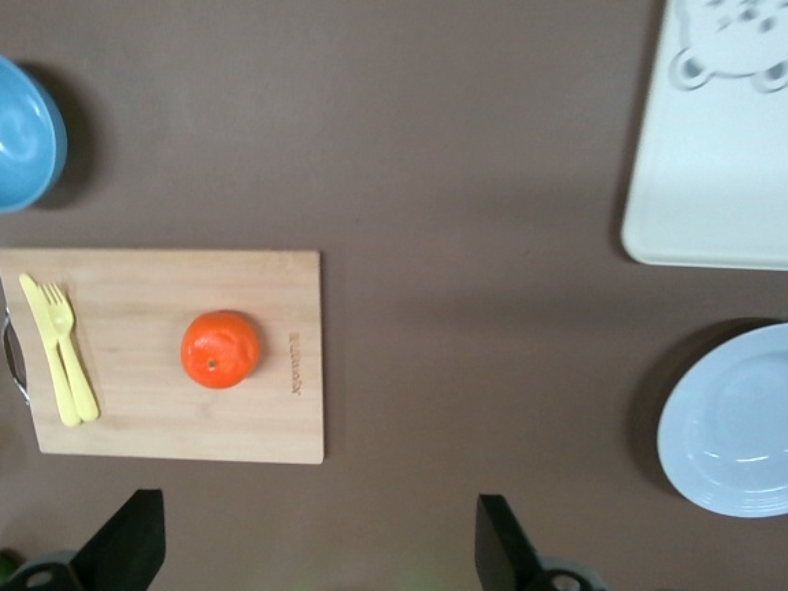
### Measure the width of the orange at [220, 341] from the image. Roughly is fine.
7 cm

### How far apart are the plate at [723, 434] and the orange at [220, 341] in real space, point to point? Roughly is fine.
53 cm

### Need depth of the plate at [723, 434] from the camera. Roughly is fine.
56 cm

